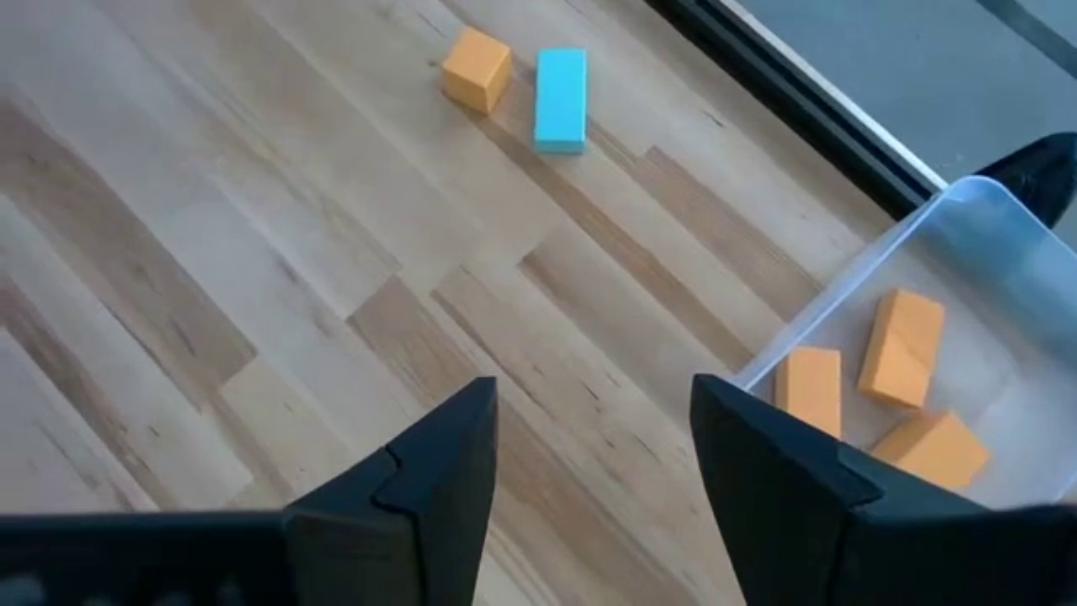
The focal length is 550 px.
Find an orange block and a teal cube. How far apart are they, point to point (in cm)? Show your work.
Orange block: at (902, 345), depth: about 29.8 cm
Teal cube: at (562, 61), depth: about 32.7 cm
Offset across the image: about 25.2 cm
Depth offset = 32.7 - 29.8 = 2.9 cm
Distance = sqrt(offset across the image^2 + depth offset^2) = sqrt(25.2^2 + 2.9^2) = 25.4 cm
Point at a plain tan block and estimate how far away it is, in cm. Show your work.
Pixel: (810, 369)
Edges: (776, 392), (840, 392)
Span in the image = 840 - 776 = 64 px
Actual span: about 3.3 cm
Depth = focal length * actual span / span in the image = 550 * 3.3 / 64 = 28.4 cm
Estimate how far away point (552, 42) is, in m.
0.35
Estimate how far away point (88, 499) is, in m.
0.28
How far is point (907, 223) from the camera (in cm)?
27.1
